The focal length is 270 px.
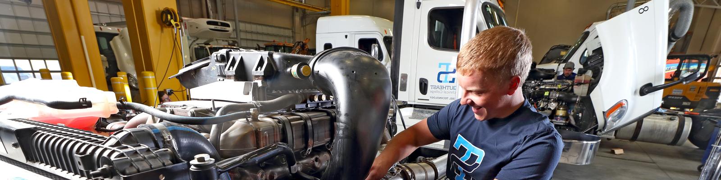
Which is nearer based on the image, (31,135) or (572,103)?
(31,135)

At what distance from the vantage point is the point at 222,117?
3.67 feet

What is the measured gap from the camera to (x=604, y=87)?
317cm

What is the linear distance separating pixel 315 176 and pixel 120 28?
336 inches

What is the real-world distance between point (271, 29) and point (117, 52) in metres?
6.49

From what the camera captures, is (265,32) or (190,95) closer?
(190,95)

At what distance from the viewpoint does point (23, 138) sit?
1065 millimetres

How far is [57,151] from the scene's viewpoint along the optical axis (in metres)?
0.97

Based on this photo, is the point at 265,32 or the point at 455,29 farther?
the point at 265,32

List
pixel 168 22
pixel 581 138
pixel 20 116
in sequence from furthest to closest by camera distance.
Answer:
1. pixel 168 22
2. pixel 581 138
3. pixel 20 116

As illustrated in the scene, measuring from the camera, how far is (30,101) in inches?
47.1

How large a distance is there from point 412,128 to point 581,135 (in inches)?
106

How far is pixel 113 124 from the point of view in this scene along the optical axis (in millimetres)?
1848

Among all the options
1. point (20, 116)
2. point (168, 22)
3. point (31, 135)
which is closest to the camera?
point (31, 135)

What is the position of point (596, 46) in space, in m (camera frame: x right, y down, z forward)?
(3.60, -0.66, 4.11)

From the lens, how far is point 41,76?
5.20m

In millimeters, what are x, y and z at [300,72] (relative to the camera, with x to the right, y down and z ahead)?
(-306, -88, 1371)

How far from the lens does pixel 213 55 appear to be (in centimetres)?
170

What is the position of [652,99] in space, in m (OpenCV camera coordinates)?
(3.26, 0.10, 3.01)

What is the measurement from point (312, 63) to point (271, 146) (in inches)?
17.9

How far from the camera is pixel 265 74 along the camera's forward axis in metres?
1.46

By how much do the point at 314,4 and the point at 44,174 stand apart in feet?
44.2

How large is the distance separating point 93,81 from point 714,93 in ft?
44.1
